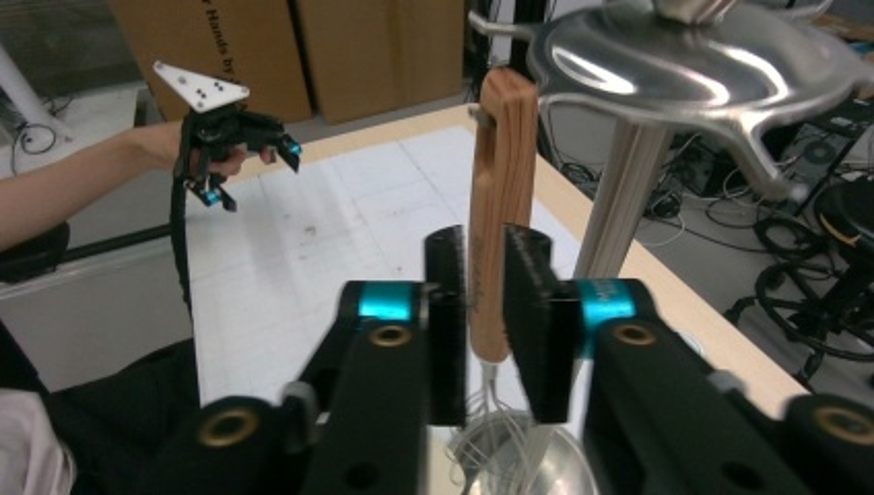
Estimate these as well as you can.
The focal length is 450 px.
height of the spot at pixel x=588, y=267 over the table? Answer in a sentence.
It's 0.306 meters up.
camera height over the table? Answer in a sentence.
The camera is at 0.448 meters.
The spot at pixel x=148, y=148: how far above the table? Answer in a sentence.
It's 0.148 meters up.
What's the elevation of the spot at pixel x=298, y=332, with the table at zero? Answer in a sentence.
Its height is 0.000 meters.
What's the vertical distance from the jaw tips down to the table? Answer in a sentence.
I'd estimate 0.364 meters.
